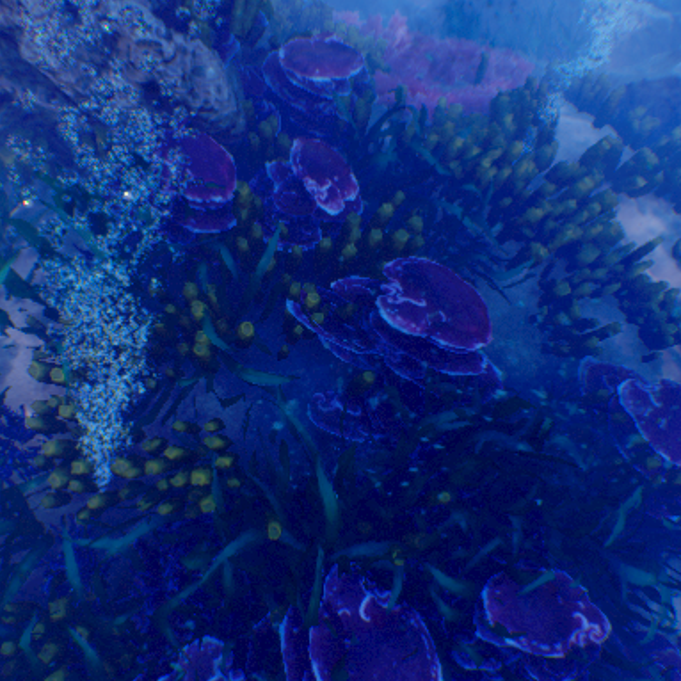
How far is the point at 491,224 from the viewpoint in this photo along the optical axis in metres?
6.76

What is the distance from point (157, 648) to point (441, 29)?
1289 centimetres

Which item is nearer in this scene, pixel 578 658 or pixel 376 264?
pixel 578 658

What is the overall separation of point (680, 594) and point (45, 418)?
6.68m

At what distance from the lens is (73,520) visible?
4633mm

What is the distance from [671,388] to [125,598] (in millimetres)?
5394

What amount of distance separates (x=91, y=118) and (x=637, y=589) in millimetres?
7046

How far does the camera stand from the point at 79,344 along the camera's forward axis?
4.75 m

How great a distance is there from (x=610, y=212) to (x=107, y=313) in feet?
19.4

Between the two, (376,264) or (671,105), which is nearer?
(376,264)

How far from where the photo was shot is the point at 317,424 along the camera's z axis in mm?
4961

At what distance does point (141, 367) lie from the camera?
4794 mm

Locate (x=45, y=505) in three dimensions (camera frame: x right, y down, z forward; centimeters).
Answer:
(-240, 134, 446)

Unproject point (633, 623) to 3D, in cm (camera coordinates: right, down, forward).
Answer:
(293, 285, 577)

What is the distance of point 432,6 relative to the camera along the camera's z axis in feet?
43.4

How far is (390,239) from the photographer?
540cm

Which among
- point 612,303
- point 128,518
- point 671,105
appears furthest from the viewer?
point 671,105

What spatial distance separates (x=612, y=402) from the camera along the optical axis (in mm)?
5914

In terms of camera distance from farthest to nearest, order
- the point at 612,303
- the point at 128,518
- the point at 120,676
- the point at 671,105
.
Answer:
the point at 671,105, the point at 612,303, the point at 128,518, the point at 120,676

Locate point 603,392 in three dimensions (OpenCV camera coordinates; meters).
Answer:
(2.66, 0.54, 5.91)

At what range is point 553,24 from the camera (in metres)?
13.0

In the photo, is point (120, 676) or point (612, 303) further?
point (612, 303)

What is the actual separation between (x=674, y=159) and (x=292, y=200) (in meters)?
6.36
